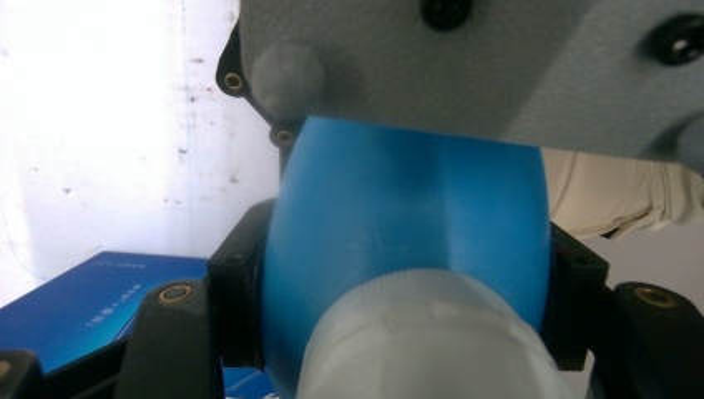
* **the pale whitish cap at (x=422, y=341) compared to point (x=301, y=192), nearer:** the pale whitish cap at (x=422, y=341)
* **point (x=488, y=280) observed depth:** 7.2 cm
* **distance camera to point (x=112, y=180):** 31.9 cm
